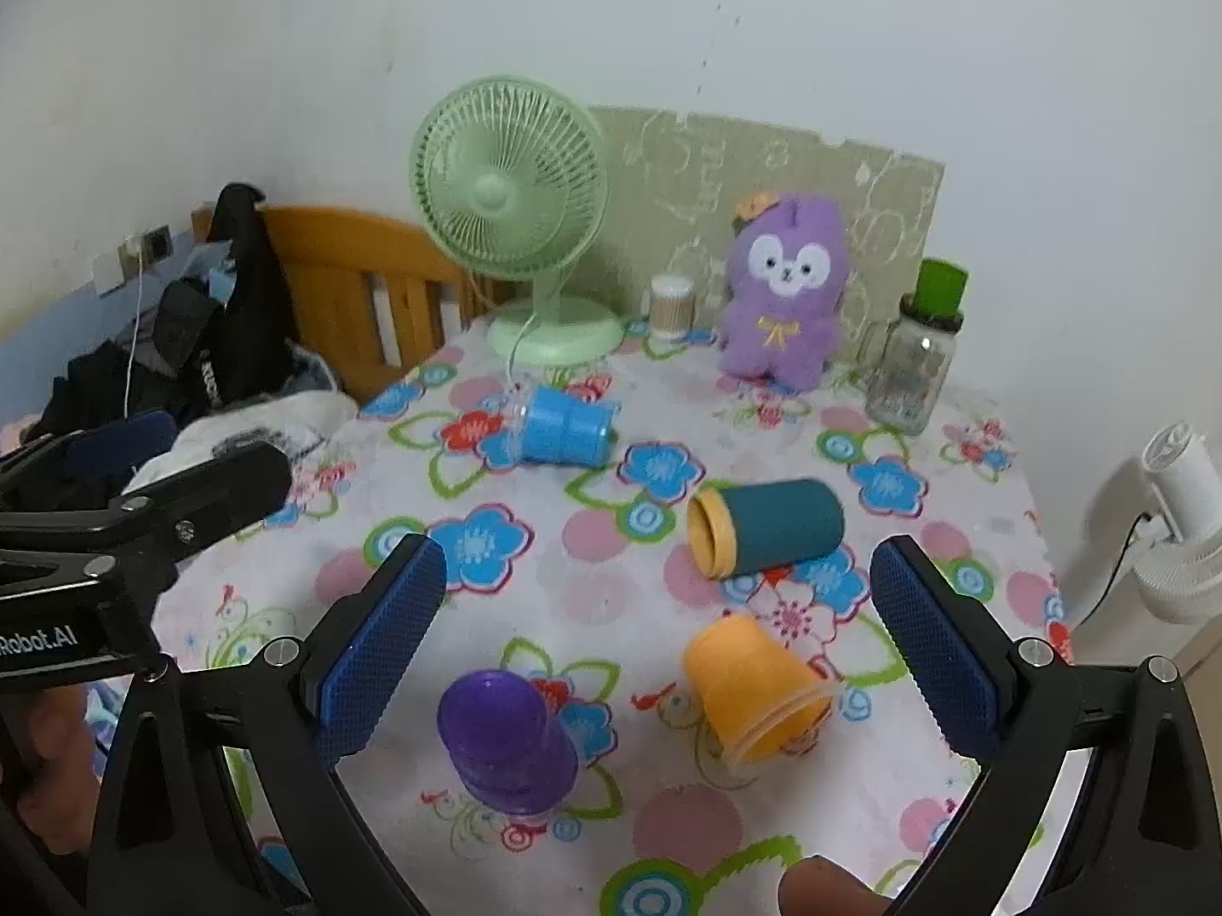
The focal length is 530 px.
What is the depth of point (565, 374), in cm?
59.2
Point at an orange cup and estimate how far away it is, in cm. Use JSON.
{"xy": [760, 687], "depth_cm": 23.3}
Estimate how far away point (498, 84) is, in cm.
41.4
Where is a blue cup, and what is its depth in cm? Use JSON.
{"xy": [568, 425], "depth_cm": 43.1}
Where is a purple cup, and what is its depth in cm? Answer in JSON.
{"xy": [508, 738], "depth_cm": 18.5}
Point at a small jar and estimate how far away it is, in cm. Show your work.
Location: (672, 304)
Edge pixels: (669, 341), (672, 273)
Span in pixels = sqrt((672 - 669)^2 + (341 - 273)^2) = 68 px
Actual span ≈ 8.8 cm
Depth = focal length * actual span / span in pixels = 530 * 8.8 / 68 = 68.6 cm
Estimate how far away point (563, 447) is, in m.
0.43
